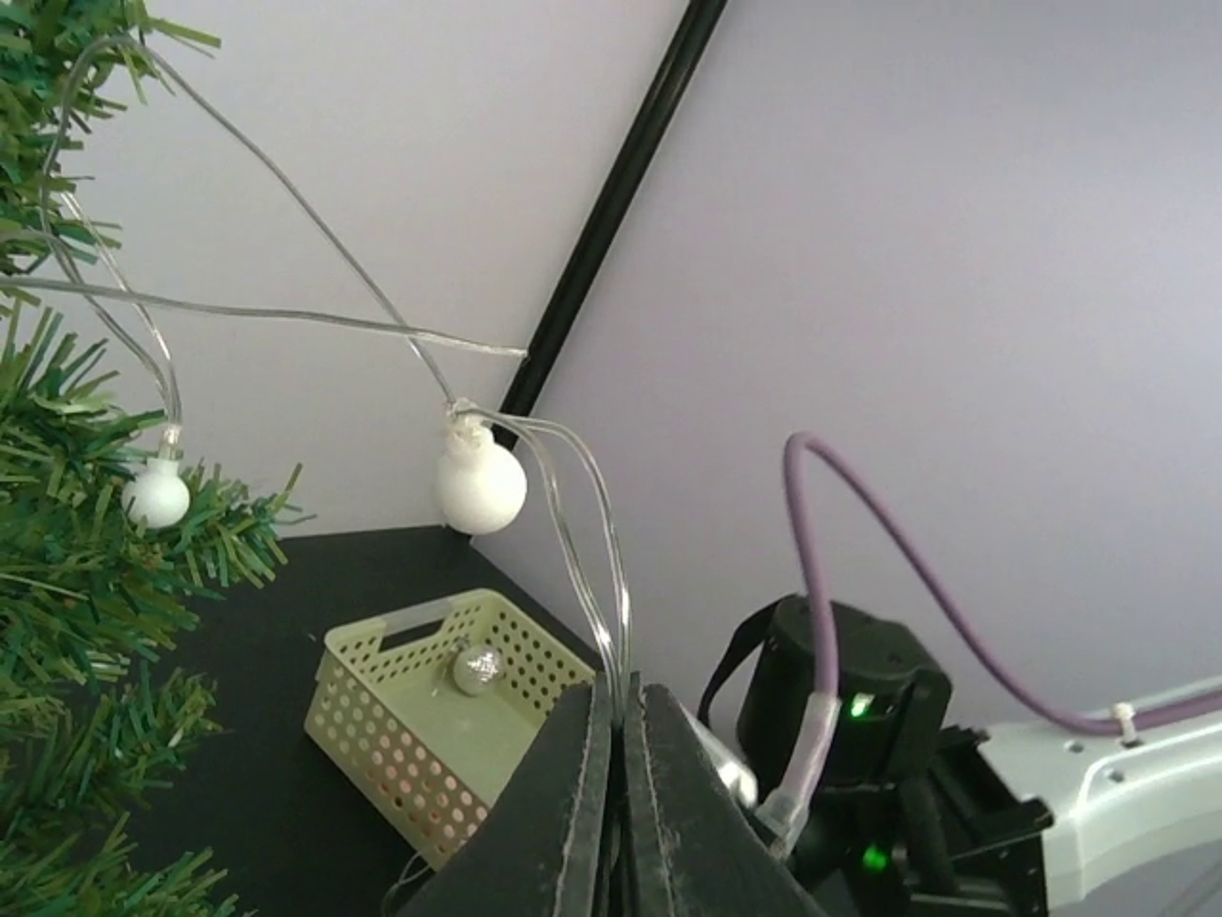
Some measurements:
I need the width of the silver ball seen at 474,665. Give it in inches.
~1.9 inches.
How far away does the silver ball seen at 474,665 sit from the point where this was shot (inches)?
~26.9 inches.
